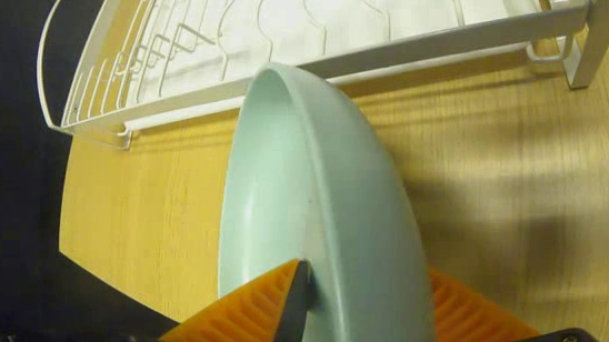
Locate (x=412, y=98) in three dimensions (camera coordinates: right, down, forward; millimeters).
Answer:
(60, -46, 191)

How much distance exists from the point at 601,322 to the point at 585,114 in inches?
4.69

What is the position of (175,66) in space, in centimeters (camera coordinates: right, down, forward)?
(-13.1, -11.4, 33.1)

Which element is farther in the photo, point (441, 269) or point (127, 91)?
point (127, 91)

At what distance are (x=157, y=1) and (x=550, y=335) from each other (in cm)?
49.3

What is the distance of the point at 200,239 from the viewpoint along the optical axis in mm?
266

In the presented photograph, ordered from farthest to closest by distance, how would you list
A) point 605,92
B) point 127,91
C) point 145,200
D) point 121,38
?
point 121,38 > point 127,91 > point 145,200 > point 605,92

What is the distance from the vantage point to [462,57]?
0.575 feet

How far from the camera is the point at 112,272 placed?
1.120ft

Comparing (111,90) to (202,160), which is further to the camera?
(111,90)

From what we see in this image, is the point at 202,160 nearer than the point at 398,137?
No

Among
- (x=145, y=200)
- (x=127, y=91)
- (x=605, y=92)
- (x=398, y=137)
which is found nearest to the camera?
(x=605, y=92)

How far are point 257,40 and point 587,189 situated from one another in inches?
9.96

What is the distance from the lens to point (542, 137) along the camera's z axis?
14.7 cm

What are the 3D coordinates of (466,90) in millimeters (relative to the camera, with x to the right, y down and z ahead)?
(85, -47, 173)

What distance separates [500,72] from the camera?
0.534ft

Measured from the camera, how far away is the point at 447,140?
17.6cm

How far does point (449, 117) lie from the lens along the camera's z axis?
0.177 metres

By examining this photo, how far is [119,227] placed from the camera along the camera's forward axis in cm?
34.2

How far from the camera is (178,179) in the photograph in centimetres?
29.4

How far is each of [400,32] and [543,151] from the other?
4.55 inches

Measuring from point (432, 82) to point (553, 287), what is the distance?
14.0 centimetres

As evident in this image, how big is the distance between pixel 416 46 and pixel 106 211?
37.4 centimetres
